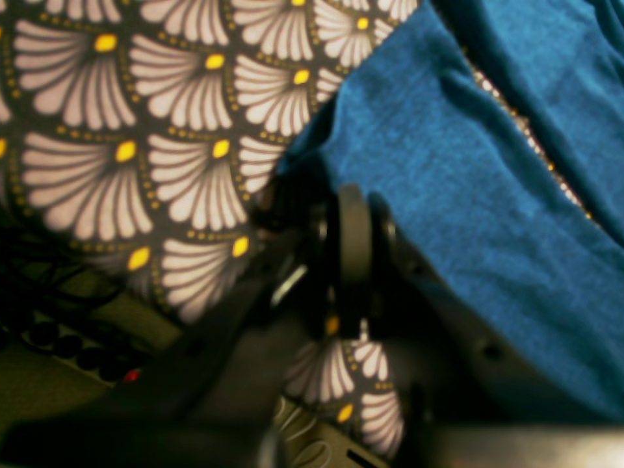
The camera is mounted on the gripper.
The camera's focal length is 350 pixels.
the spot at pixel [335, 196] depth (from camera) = 4.2 inches
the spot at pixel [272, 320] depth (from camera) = 3.1 inches
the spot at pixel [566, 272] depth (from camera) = 6.7 inches
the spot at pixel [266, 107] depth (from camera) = 4.7 inches
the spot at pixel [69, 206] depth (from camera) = 3.7 inches
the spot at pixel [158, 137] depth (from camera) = 4.1 inches
